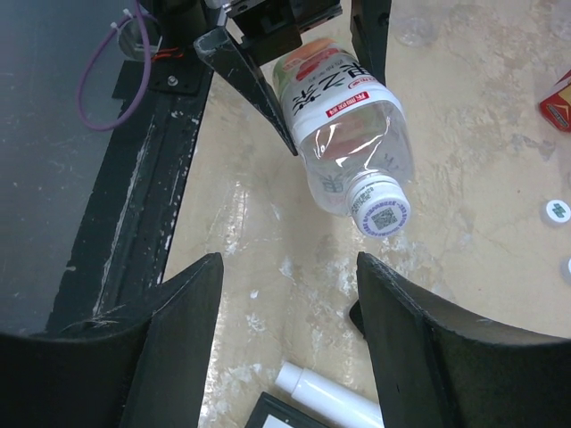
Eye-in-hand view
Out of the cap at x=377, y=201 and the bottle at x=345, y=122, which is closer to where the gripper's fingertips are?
the cap
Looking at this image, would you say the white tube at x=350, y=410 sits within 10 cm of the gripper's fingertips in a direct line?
no
